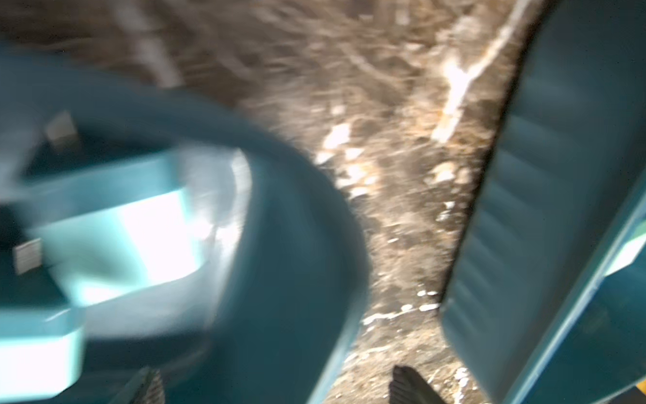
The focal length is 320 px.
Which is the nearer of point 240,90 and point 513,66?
point 240,90

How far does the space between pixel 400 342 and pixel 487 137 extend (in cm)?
14.2

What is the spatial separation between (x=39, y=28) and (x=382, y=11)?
0.106m

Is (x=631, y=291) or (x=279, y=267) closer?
(x=279, y=267)

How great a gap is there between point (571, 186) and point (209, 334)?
16.0cm

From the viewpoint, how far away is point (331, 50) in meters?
0.117

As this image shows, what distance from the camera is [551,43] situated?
0.142 meters

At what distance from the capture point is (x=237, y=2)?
96 mm

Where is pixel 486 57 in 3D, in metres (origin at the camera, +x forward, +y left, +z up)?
(0.148, -0.066, 0.056)

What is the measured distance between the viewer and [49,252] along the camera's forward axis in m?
0.080

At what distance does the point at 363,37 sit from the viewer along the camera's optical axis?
12.0 centimetres

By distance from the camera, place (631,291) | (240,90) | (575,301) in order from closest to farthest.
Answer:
(240,90), (575,301), (631,291)

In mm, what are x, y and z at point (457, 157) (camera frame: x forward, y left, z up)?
(171, -64, 20)

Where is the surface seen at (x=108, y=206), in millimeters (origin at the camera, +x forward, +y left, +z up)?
(80, 58, -1)

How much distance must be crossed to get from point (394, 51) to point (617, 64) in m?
0.070

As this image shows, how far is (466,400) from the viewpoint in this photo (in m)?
0.357

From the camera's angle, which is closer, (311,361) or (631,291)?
(311,361)

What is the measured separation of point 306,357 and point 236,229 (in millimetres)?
55

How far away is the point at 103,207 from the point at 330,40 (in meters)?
0.089

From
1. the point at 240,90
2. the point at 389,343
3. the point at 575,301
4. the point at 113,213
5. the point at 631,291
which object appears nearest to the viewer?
the point at 113,213

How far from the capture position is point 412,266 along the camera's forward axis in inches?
7.89

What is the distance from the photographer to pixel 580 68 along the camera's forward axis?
132 mm

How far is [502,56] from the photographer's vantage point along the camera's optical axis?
0.151 meters
